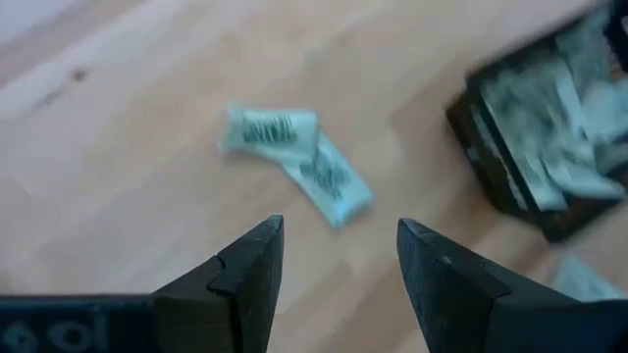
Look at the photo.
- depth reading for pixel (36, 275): 0.18 meters
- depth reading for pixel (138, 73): 0.20 meters
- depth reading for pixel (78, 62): 0.19 meters
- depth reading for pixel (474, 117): 0.19 meters
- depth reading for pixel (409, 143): 0.23 meters
